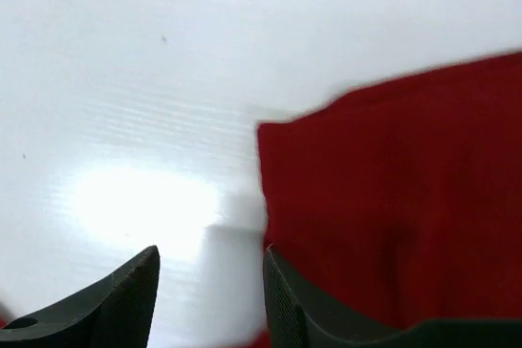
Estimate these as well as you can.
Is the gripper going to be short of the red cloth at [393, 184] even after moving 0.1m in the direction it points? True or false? False.
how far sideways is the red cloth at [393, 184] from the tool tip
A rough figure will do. 3in right.
